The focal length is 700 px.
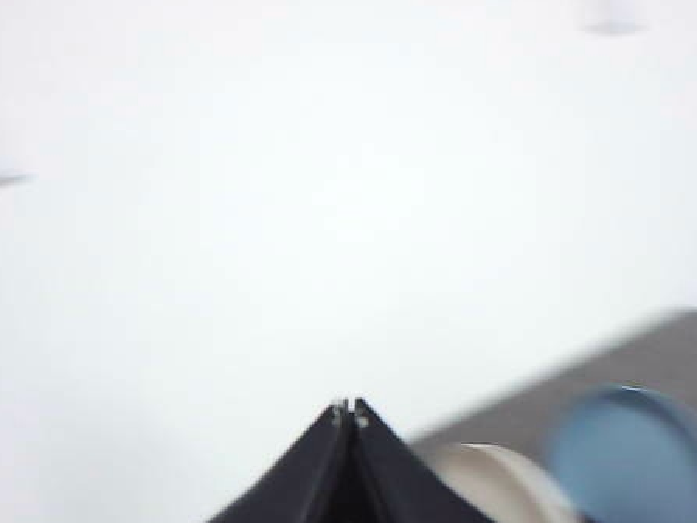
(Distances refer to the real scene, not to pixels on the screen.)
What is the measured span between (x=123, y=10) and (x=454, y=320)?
0.569 meters

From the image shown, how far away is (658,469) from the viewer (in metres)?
0.647

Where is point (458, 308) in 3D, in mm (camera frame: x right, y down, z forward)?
(154, 65, 983)

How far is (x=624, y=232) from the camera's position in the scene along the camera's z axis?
1074 mm

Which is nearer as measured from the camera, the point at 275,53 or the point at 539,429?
the point at 275,53

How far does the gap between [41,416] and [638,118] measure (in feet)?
2.897

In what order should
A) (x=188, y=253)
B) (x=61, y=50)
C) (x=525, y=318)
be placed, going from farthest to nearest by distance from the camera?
(x=525, y=318)
(x=188, y=253)
(x=61, y=50)

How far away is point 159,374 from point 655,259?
0.780 metres

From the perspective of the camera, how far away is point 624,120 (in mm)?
1025

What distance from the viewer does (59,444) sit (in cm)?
75.8

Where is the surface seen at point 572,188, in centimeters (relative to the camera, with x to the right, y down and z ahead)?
(32.0, -10.4, 101.5)

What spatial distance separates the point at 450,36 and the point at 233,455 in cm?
58.4

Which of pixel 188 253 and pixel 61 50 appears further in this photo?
pixel 188 253

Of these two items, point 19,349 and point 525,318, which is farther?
point 525,318

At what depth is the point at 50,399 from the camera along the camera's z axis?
743 millimetres

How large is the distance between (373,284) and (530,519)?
1.364 ft

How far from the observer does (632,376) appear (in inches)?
41.62

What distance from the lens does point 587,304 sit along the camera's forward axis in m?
1.079

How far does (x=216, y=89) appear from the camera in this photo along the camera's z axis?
0.764 meters

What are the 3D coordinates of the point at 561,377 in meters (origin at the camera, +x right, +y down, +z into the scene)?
(0.327, 0.179, 1.081)

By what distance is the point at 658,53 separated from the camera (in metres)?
1.025

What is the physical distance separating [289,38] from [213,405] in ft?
1.427

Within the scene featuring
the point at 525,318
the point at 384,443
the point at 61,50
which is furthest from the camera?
the point at 525,318
